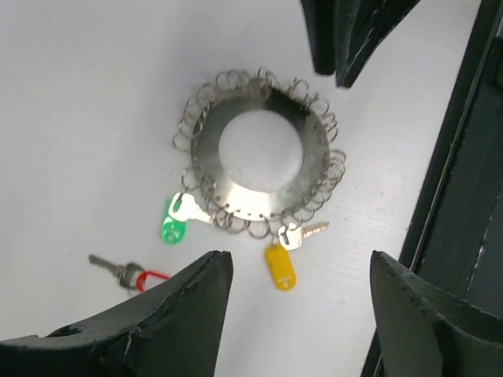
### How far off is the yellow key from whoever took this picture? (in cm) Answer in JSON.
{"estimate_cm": 37.8}

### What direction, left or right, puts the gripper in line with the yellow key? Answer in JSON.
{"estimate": "left"}

